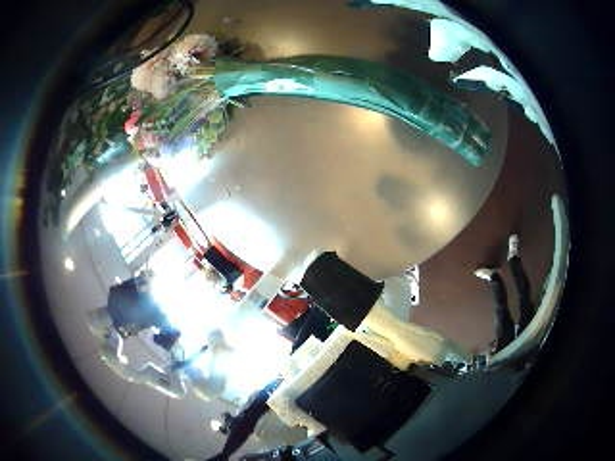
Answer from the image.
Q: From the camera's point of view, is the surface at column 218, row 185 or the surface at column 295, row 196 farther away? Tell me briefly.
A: The surface at column 218, row 185 is further.
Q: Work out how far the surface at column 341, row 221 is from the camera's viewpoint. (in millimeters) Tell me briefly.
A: Close to 196 mm.
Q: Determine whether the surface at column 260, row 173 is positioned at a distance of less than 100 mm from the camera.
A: no
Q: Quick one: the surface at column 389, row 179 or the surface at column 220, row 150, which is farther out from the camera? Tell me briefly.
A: That would be the surface at column 220, row 150.
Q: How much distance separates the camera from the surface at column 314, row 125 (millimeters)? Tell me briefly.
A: Maybe 136 mm.
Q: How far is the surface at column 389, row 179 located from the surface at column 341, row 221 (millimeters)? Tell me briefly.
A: Around 85 mm, point to point.
